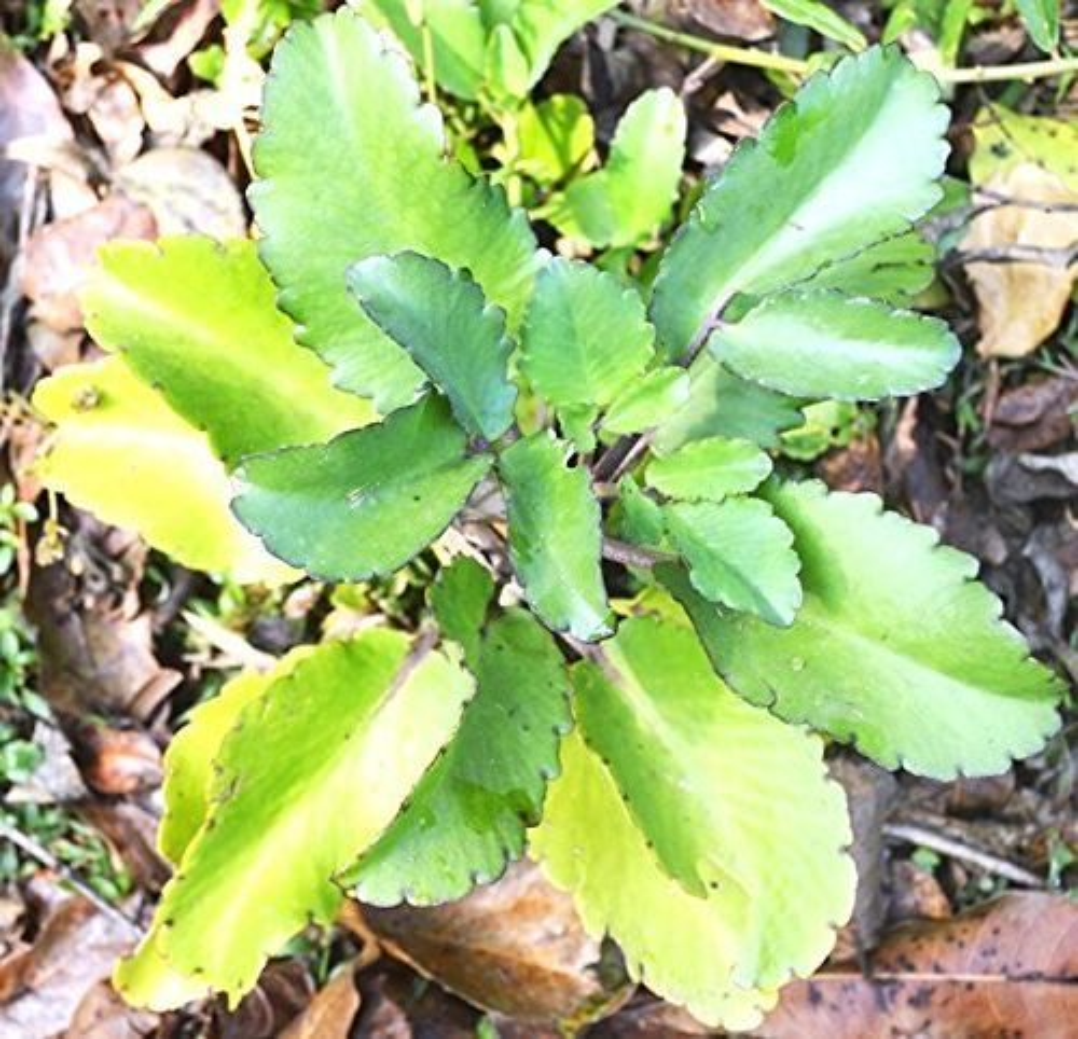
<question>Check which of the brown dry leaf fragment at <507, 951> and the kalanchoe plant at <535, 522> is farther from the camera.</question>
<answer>I think the brown dry leaf fragment.</answer>
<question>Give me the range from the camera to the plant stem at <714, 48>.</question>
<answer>The depth is 75.0 cm.</answer>
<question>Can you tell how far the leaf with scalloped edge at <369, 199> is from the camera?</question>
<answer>About 61.0 cm from the camera.</answer>
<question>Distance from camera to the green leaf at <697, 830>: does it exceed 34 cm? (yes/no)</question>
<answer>yes</answer>
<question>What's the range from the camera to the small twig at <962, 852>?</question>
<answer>77.6 cm or so.</answer>
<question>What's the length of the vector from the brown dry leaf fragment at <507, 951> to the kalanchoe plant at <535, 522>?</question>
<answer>The distance is about 21.0 cm.</answer>
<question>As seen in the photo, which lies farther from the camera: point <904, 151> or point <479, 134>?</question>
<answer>Looks like point <479, 134>.</answer>
